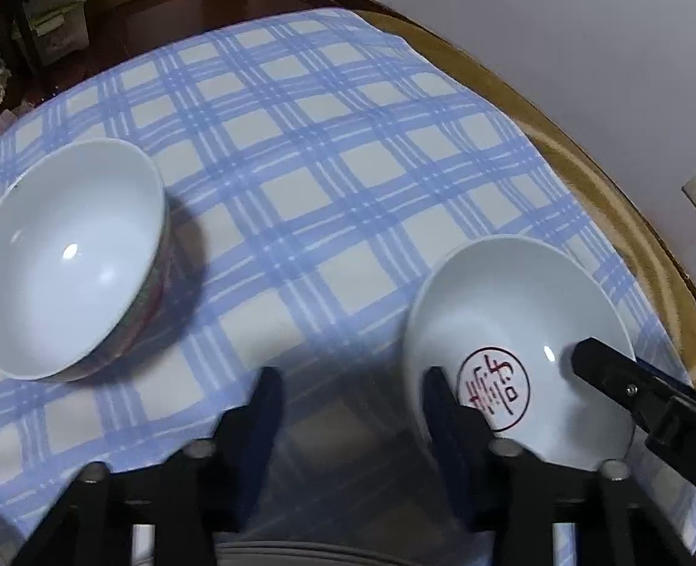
how far away is the cloth located at x=310, y=158 from the camera in this shot
[cm] Digits only. 20.4
The surface at x=150, y=148 is how far from the camera? [cm] Digits only. 19.7
what is distance of the surface at x=613, y=240 to the camera
[cm] Digits only. 23.4
